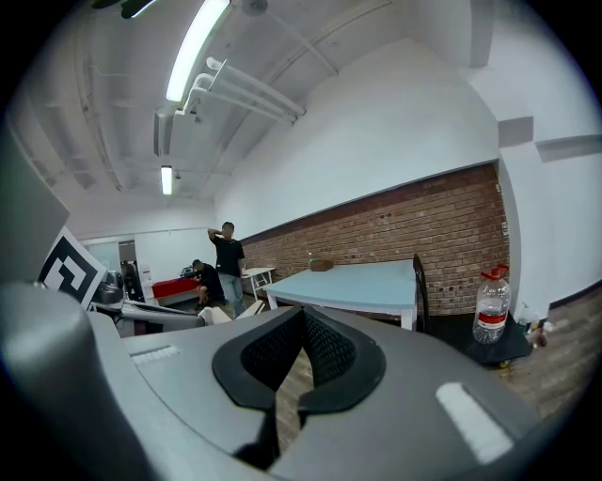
In camera coordinates, point (403, 215) has a depth of 42.6 inches.
Checking point (359, 124) against point (275, 244), the farther from the camera turns out to be point (275, 244).
When point (178, 292) and point (399, 318) are compared by distance to the camera, the closer is point (399, 318).
Point (312, 210) is at a depth of 62.1 inches.
In this image, the depth of point (358, 273) is roughly 42.8 inches.
Measured in 3D, the distance from point (399, 318) to point (359, 124) is 76.7 inches.
